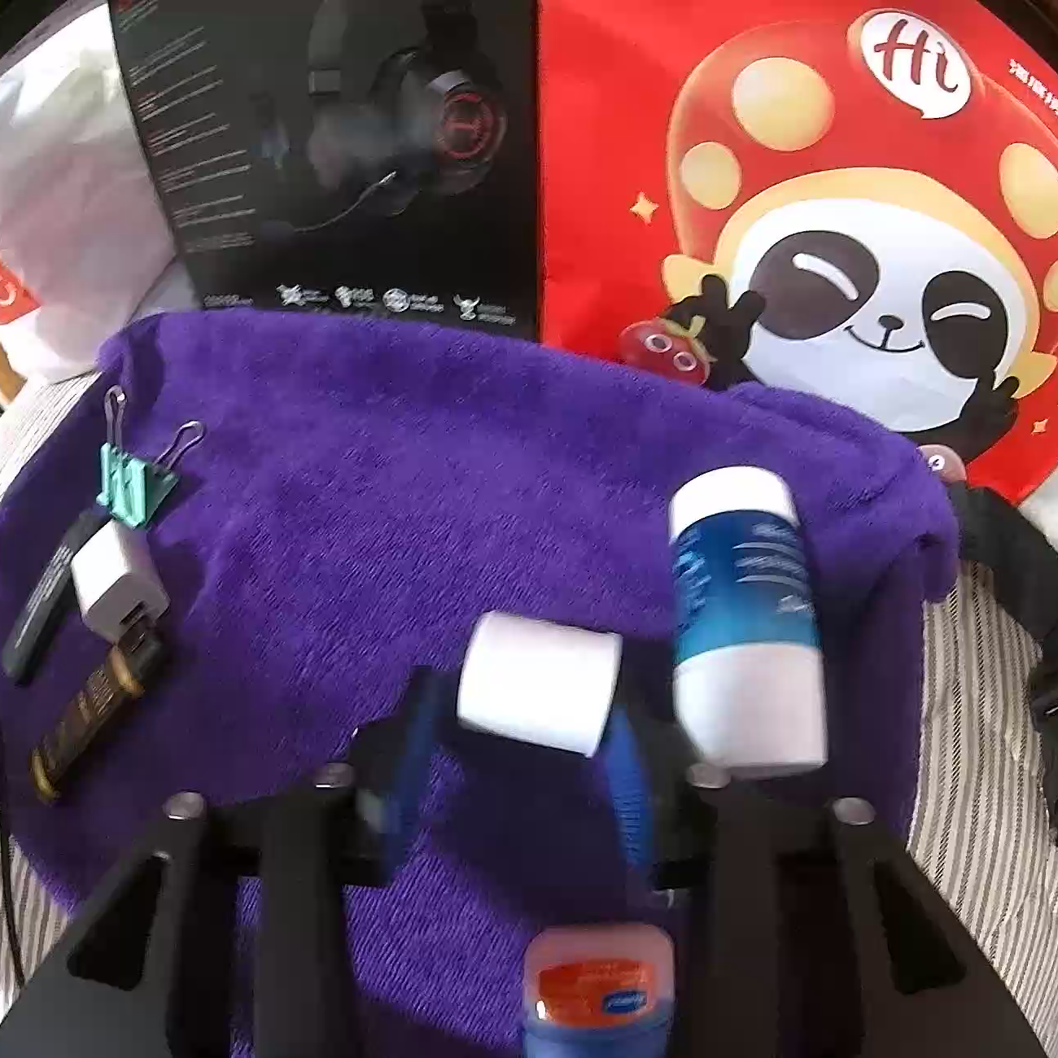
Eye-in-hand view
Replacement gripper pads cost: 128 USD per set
Judging by the image, how wide do you think the small white cylinder near (539, 692) is? (in centimeters) Use a full sentence.
Answer: The breadth of the small white cylinder near (539, 692) is about 3.2 centimetres.
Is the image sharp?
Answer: No, it's a bit blurry, especially around the gripper and the nearby objects.
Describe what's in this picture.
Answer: A gripper holds a small white cylinder over a purple towel with a bottle, a binder clip and other small items on it, with a black headset box and a red panda-print bag behind.
Let me know the depth of the small white cylinder near (539, 692). (in centimeters) Use a full sentence.
Answer: The z-distance from the camera to the small white cylinder near (539, 692) is 10.1 centimetres.
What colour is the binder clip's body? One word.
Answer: Turquoise
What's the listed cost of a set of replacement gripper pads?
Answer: 128 USD per set
